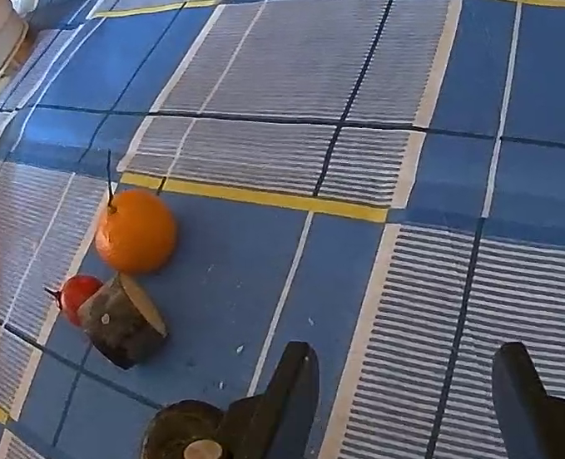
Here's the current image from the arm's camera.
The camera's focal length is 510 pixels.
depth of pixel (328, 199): 24 centimeters
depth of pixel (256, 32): 32 centimeters
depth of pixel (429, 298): 19 centimeters
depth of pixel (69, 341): 25 centimeters
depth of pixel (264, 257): 23 centimeters
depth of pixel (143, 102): 33 centimeters
